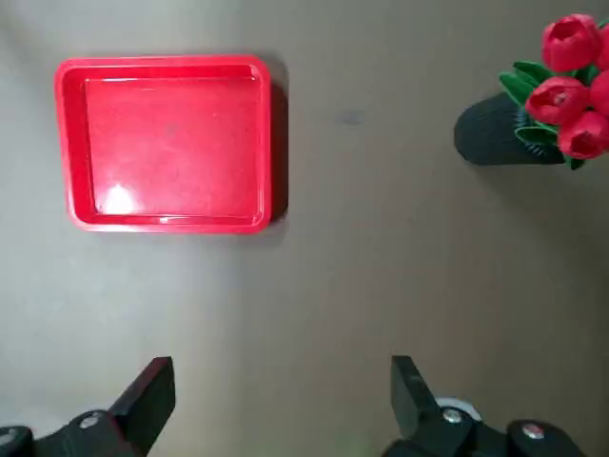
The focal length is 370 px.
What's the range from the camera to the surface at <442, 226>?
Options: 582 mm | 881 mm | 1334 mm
582 mm
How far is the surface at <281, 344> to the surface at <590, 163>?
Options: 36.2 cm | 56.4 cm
56.4 cm
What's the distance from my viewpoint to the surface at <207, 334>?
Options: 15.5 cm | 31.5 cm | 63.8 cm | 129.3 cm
63.8 cm
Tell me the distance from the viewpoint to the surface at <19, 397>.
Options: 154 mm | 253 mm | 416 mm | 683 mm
683 mm
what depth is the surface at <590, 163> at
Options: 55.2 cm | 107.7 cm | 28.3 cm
55.2 cm
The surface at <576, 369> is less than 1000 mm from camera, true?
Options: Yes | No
Yes
